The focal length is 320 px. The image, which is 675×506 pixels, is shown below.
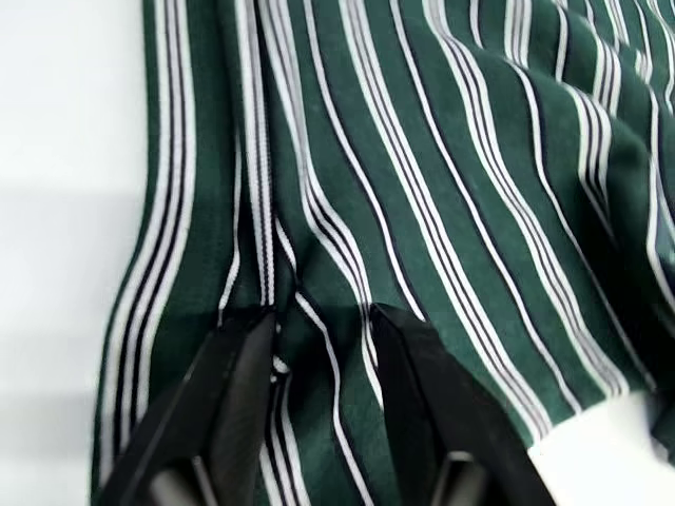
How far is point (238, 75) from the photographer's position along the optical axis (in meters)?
0.097

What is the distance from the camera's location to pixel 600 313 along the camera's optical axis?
14.6 centimetres

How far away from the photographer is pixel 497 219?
13.4cm

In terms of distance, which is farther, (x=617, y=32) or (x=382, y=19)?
(x=617, y=32)

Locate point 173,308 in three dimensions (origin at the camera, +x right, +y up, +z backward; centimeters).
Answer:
(-4.3, -0.8, -8.6)

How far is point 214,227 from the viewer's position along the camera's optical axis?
93mm

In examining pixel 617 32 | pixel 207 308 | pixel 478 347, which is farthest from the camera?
pixel 617 32

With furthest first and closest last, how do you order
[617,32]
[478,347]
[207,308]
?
[617,32], [478,347], [207,308]

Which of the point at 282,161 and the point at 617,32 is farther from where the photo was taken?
the point at 617,32

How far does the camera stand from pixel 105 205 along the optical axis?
90 millimetres

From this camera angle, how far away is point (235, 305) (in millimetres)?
93

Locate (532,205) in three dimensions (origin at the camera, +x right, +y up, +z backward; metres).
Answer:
(0.087, 0.032, -0.140)

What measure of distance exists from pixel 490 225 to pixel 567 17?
0.124 m

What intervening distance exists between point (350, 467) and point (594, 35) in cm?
23.2

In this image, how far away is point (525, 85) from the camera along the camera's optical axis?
14.3 cm

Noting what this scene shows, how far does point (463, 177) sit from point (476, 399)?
0.326 feet

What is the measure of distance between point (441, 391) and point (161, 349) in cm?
6.9

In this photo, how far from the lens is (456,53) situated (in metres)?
0.142

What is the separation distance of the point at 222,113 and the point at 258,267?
0.159ft

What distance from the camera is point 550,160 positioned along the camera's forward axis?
0.144 meters

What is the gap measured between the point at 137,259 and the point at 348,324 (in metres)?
0.062

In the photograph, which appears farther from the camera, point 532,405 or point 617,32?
point 617,32

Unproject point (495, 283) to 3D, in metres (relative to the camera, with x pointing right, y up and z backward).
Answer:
(0.065, -0.002, -0.130)
